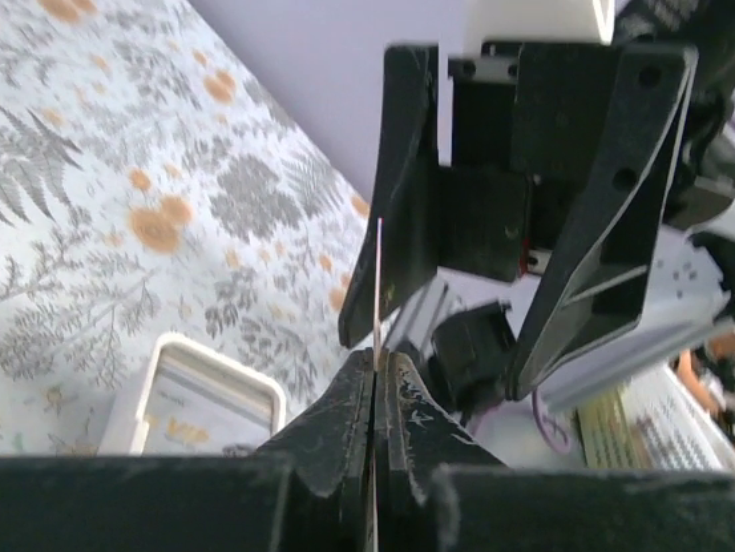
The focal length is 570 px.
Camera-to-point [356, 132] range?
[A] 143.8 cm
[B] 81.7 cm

[B]

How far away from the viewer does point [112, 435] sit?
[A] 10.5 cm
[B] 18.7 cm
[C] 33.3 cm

[C]

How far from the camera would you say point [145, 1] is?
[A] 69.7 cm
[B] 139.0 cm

[A]

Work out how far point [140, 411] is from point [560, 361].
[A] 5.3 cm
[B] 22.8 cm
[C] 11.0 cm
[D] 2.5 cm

[B]

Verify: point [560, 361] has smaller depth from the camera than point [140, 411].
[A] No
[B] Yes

[B]

